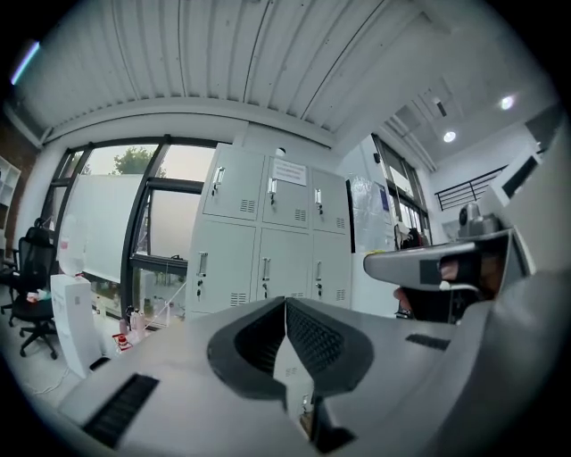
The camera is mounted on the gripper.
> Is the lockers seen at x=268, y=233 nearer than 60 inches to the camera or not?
Yes.
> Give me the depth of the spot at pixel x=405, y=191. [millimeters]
2952 millimeters.
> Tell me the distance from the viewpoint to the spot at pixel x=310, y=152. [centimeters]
154.9 centimeters.
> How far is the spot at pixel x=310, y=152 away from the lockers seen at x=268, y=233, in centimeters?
138.8 centimeters.
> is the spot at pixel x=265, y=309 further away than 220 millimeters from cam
No.
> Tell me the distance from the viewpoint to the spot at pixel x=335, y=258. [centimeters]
77.8 centimeters.
